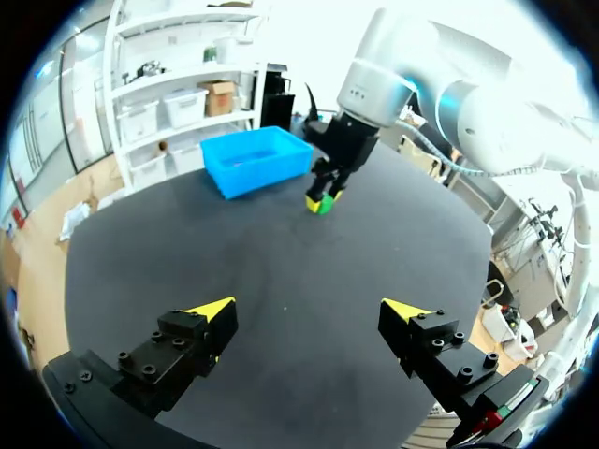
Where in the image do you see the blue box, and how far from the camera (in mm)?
(254, 167), 363 mm

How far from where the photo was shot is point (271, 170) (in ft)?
1.323

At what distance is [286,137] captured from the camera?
48.3cm

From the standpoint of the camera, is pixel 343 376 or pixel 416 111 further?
pixel 416 111

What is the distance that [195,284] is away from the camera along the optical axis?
0.239 meters

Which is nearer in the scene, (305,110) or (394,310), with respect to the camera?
(394,310)

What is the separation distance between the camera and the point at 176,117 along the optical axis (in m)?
0.915

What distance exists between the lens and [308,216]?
38.1 centimetres

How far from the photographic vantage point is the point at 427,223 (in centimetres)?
45.7

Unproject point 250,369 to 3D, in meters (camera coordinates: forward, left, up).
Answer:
(0.185, 0.069, -0.167)

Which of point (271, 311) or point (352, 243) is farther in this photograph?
point (352, 243)

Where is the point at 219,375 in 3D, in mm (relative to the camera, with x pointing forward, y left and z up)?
(169, 105, -174)

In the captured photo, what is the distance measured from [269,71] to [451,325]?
2.017m

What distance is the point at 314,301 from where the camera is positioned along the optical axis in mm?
265

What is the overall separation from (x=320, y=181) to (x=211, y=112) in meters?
1.309

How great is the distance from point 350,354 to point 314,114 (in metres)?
1.666

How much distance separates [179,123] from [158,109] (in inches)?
8.06

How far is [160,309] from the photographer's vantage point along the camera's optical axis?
0.645ft
